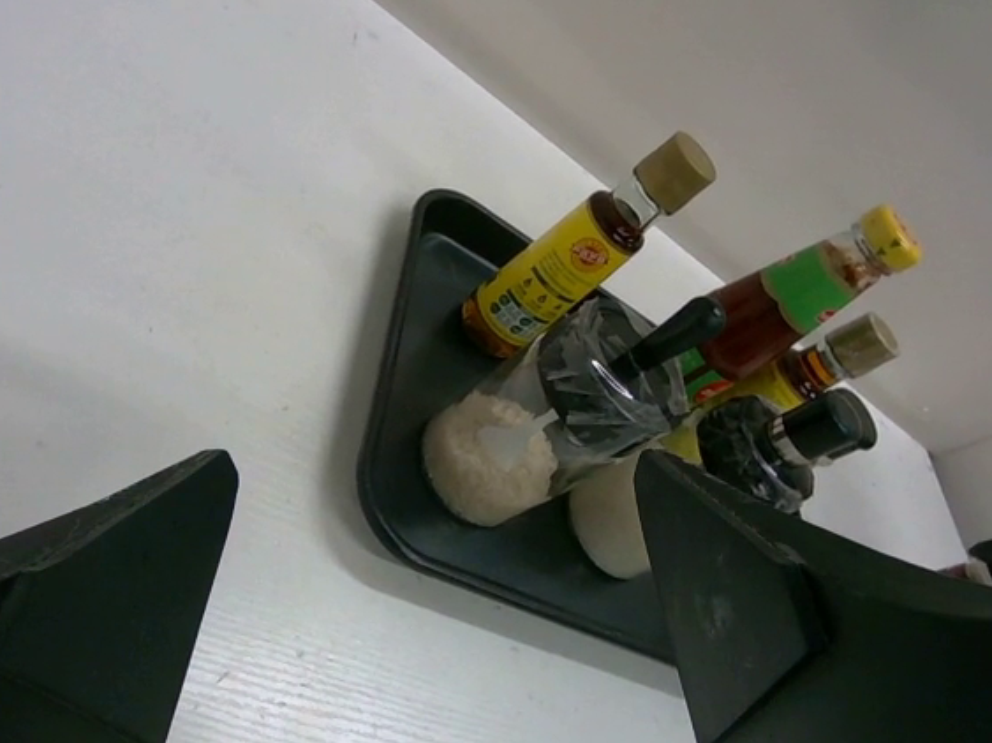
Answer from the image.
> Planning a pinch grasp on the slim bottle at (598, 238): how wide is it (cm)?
Roughly 3.6 centimeters.
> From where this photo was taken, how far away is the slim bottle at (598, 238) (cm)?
Roughly 32.9 centimeters.
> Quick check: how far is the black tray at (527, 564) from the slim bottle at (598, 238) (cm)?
Roughly 16.2 centimeters.
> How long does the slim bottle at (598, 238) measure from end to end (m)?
Roughly 0.152 meters.
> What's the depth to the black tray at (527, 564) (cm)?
Roughly 33.8 centimeters.
